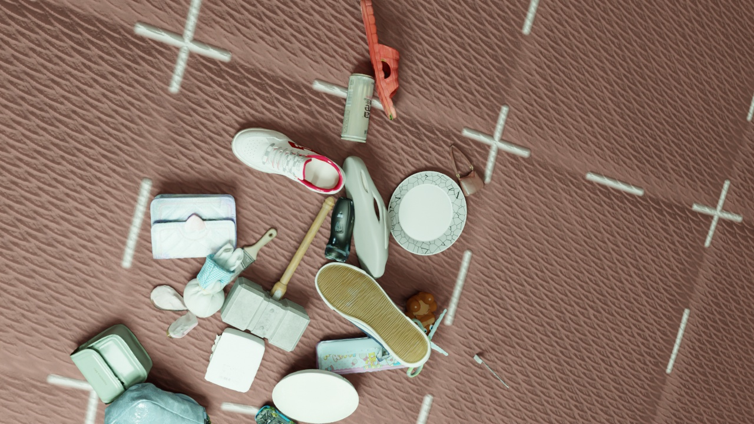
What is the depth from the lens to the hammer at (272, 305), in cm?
111.4
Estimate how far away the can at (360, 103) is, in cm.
112.8
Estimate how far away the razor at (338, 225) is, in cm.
113.6
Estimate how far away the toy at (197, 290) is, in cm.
107.0
